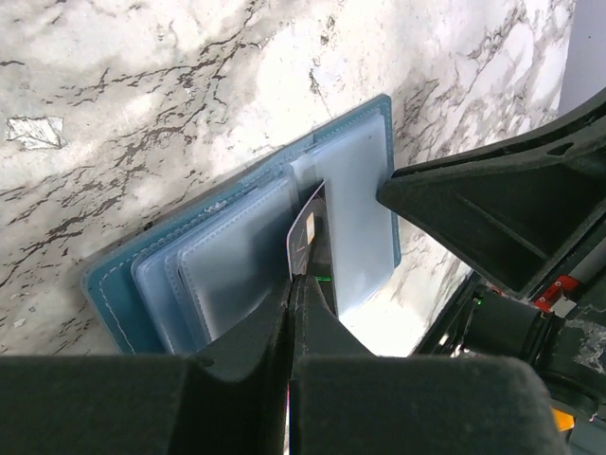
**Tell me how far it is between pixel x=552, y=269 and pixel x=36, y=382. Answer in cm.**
18.6

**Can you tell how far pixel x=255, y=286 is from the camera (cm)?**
15.2

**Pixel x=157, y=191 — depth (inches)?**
5.0

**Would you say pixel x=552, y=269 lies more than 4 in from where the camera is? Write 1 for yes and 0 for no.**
1

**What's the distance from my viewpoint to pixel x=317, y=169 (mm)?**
169

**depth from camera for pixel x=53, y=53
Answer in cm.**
9.7

